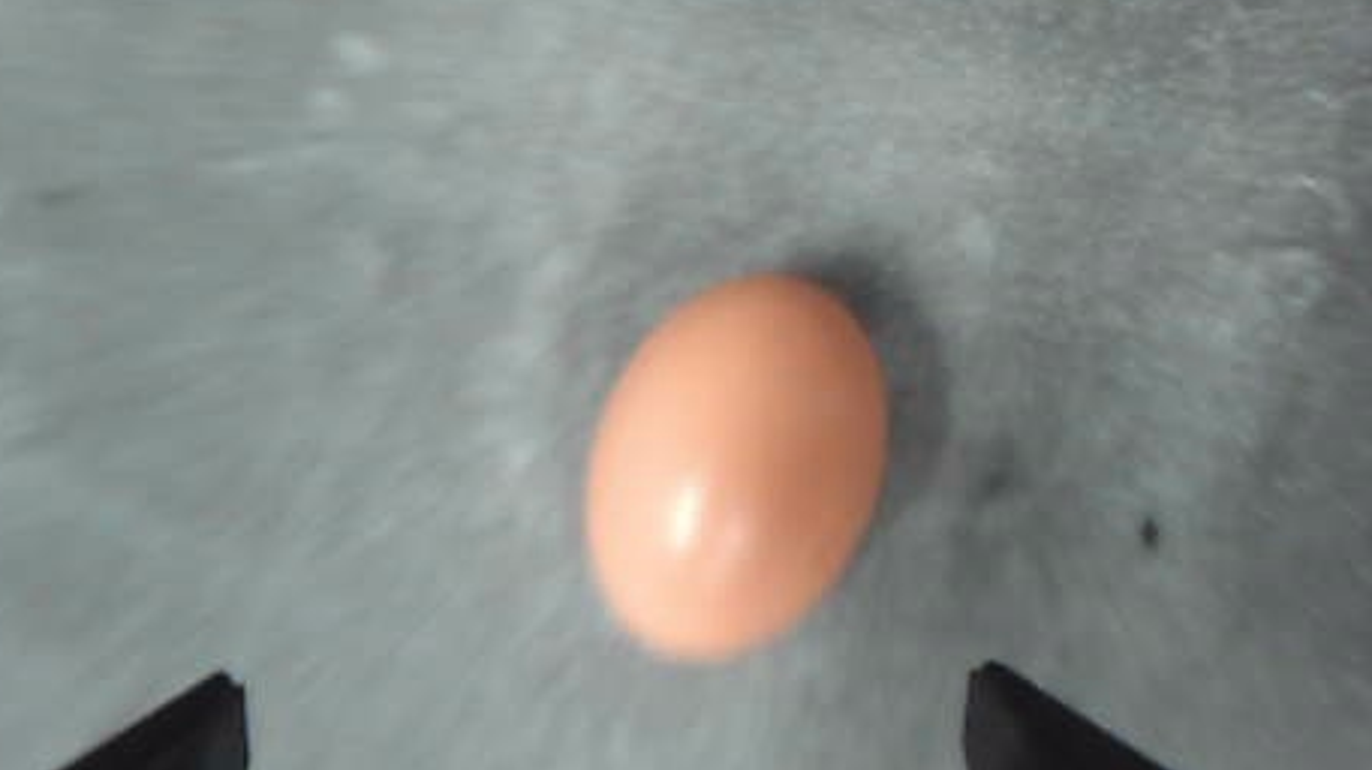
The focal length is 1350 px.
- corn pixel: not in the image
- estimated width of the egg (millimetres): 45
